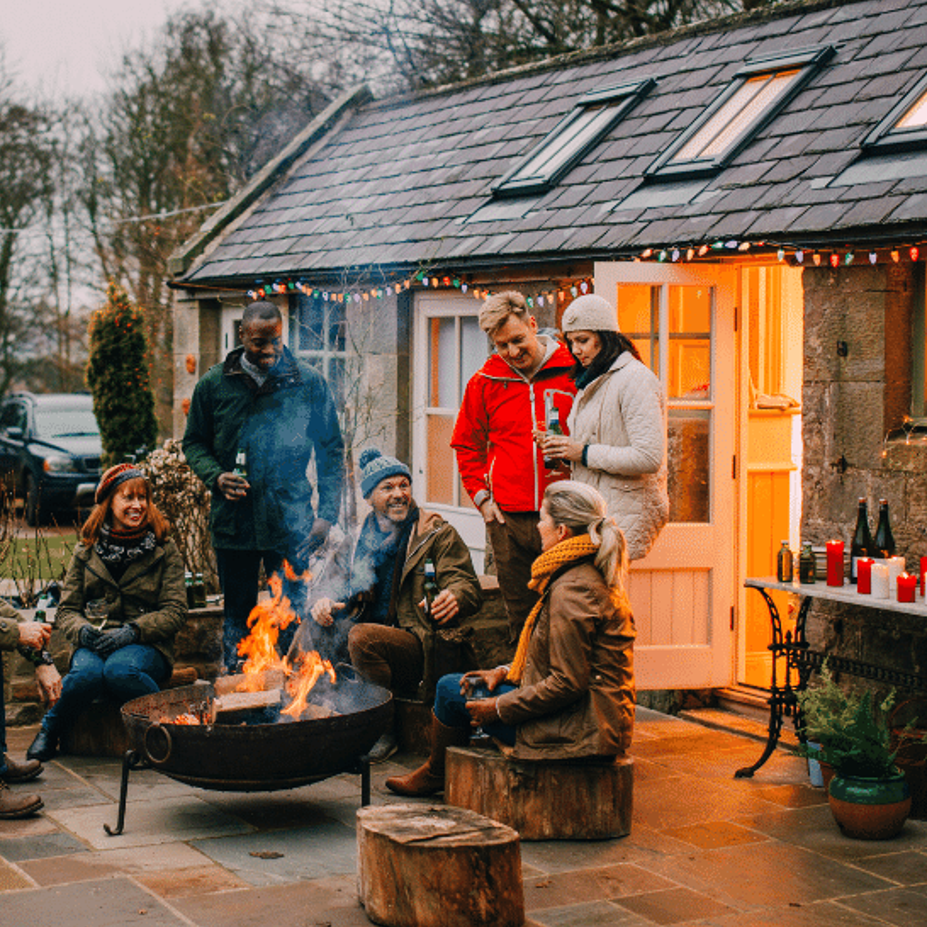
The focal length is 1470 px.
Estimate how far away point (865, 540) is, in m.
6.57
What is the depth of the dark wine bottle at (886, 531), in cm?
660.9
